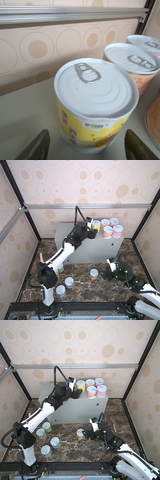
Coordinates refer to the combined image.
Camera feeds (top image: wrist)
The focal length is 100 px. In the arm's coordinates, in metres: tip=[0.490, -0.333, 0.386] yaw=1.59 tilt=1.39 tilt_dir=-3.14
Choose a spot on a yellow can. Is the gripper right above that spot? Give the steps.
Yellow can: at (94, 106)
Spot straight below the gripper: (86, 135)
Offset right in the picture ≈ 0.002 m
Offset up in the picture ≈ 0.003 m
Picture right, in the arm's axes = (cos(yaw), sin(yaw)) = (cos(1.59), sin(1.59)) = (-0.019, 1.000)
Picture up, in the arm's axes = (-sin(yaw), cos(yaw)) = (-1.000, -0.019)
Move = offset right × picture right + offset up × picture up = 0.002 × (-0.019, 1.000) + 0.003 × (-1.000, -0.019) = (-0.003, 0.002) m
Goal = tip + move = (0.490, -0.333) + (-0.003, 0.002) = (0.487, -0.331) m
Distance to move = √((-0.003)² + 0.002²) = 0.004 m
Lined up (within 0.02 m)? 0.004 < 0.02, so yes
